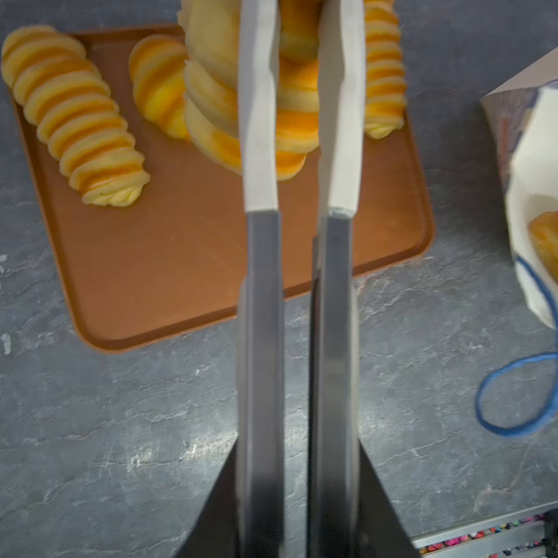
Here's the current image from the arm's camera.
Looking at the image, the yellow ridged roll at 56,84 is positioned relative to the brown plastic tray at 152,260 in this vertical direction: up.
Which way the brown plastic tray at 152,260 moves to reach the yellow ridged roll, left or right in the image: left.
